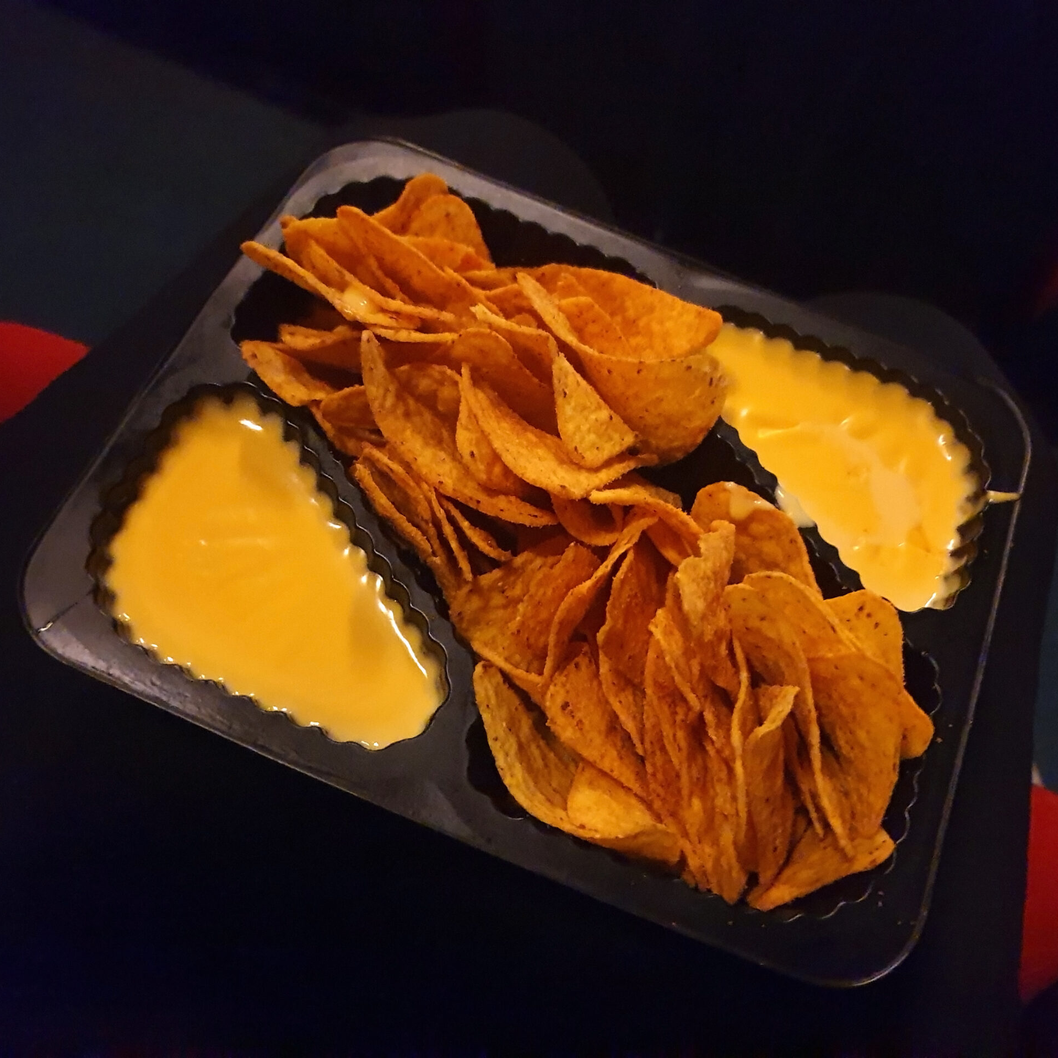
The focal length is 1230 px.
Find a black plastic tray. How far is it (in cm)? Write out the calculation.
Pixel: (452, 741)
Edges: (127, 416), (960, 755)
Apparent size = √((960 - 127)² + (755 - 416)²) = 899 px
Real size ≈ 22.6 cm
Distance = focal length × real size / apparent size = 1230 × 22.6 / 899 = 30.9 cm
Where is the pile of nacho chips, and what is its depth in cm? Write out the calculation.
Pixel: (597, 553)
Edges: (338, 215), (845, 869)
Apparent size = √((845 - 338)² + (869 - 215)²) = 828 px
Real size ≈ 19.9 cm
Distance = focal length × real size / apparent size = 1230 × 19.9 / 828 = 29.6 cm
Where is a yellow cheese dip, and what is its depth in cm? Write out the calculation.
Pixel: (267, 583)
Edges: (160, 462), (403, 738)
Apparent size = √((403 - 160)² + (738 - 462)²) = 368 px
Real size ≈ 9.5 cm
Distance = focal length × real size / apparent size = 1230 × 9.5 / 368 = 31.8 cm
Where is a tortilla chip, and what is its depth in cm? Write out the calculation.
Pixel: (787, 671)
Edges: (745, 584), (849, 847)
Apparent size = √((849 - 745)² + (847 - 584)²) = 283 px
Real size ≈ 6.3 cm
Distance = focal length × real size / apparent size = 1230 × 6.3 / 283 = 27.4 cm
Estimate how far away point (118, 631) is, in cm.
30.5
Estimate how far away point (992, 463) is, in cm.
33.8
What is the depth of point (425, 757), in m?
0.295
